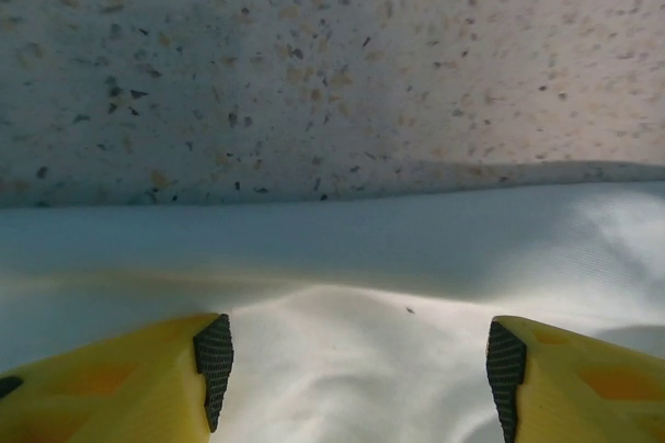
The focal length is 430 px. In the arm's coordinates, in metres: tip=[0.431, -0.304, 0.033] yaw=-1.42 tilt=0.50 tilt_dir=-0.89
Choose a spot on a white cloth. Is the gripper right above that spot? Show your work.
White cloth: at (362, 305)
Where the gripper would land: (341, 316)
Offset right in the image ≈ 0.005 m
Offset up in the image ≈ 0.002 m
Image right, in the arm's axes = (cos(yaw), sin(yaw)) = (cos(-1.42), sin(-1.42)) = (0.150, -0.989)
Image up, in the arm's axes = (-sin(yaw), cos(yaw)) = (0.989, 0.150)
Move = offset right × image right + offset up × image up = 0.005 × (0.150, -0.989) + 0.002 × (0.989, 0.150) = (0.003, -0.005) m
Target = tip + move = (0.431, -0.304) + (0.003, -0.005) = (0.434, -0.309) m
Distance to move = √(0.003² + (-0.005)²) = 0.006 m
Lined up (within 0.02 m)? 0.006 < 0.02, so yes
